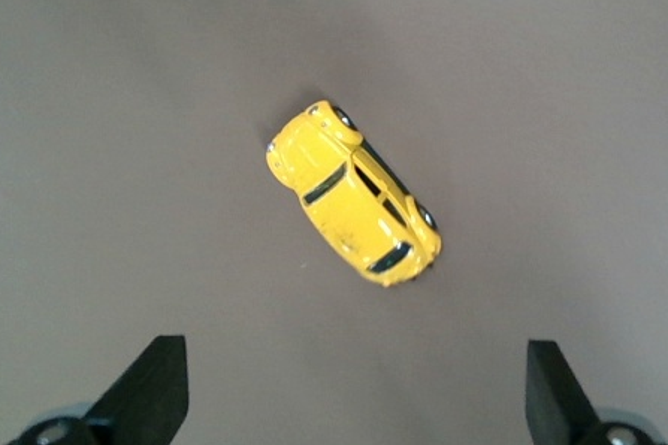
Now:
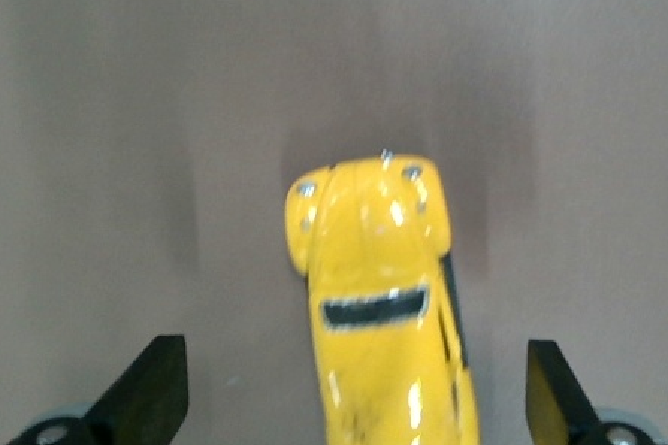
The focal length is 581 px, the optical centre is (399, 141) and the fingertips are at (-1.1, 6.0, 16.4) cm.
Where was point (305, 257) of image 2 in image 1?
[286, 179]
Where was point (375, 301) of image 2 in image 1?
[325, 181]
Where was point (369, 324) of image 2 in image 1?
[325, 193]
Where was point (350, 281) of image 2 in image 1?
[311, 179]
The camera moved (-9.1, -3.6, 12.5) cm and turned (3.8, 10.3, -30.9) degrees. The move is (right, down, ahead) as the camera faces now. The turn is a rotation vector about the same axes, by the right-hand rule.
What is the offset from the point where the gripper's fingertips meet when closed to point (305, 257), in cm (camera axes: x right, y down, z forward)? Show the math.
In image 1: (286, 179)
Lens distortion: small
Corrected for the turn = (286, 179) rotated by (-3.8, -10.3, 30.9) degrees = (163, 123)
Disparity in x = 163 - 305 = -142 px
Pixels from centre = 163 - 399 = -236 px
Depth = (focal length * move right - pixels from centre * move ahead) / disparity = (581 * (-9.1) - (-236) * 12.5) / (-142) = (-5287.1 - (-2950)) / (-142) = -2337.1 / (-142) = 16.5 cm
Right of the camera = (x - centre x) * depth / focal length = (305 - 399) * 16.5 / 581 = -2.7 cm
Down from the camera = (y - centre y) * depth / focal length = (257 - 141) * 16.5 / 581 = 3.3 cm
From the fingertips = (right, down, depth) - fingertips = (-2.7, 3.3, 16.5) - (-1.1, 6.0, 16.4) = (-1.6, -2.7, 0.1) cm
Would closing now pinch that exact spot? no
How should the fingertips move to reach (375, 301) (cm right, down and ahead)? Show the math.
In image 1: (325, 181)
Lens distortion: small
Corrected for the turn = (325, 181) rotated by (-3.8, -10.3, 30.9) degrees = (199, 146)
Disparity in x = 199 - 375 = -176 px
Pixels from centre = 199 - 399 = -200 px
Depth = (focal length * move right - pixels from centre * move ahead) / disparity = (581 * (-9.1) - (-200) * 12.5) / (-176) = (-5287.1 - (-2500)) / (-176) = -2787.1 / (-176) = 15.8 cm
Right of the camera = (x - centre x) * depth / focal length = (375 - 399) * 15.8 / 581 = -0.7 cm
Down from the camera = (y - centre y) * depth / focal length = (301 - 141) * 15.8 / 581 = 4.4 cm
From the fingertips = (right, down, depth) - fingertips = (-0.7, 4.4, 15.8) - (-1.1, 6.0, 16.4) = (0.4, -1.6, -0.6) cm
Would closing now pinch that exact spot? maybe
